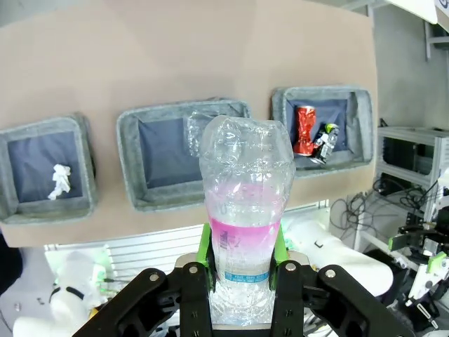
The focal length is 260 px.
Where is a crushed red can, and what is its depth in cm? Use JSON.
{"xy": [306, 114], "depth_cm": 61.4}
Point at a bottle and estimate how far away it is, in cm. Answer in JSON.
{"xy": [247, 165], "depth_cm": 10.1}
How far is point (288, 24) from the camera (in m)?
0.59
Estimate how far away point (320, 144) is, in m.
0.65
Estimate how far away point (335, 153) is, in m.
0.71
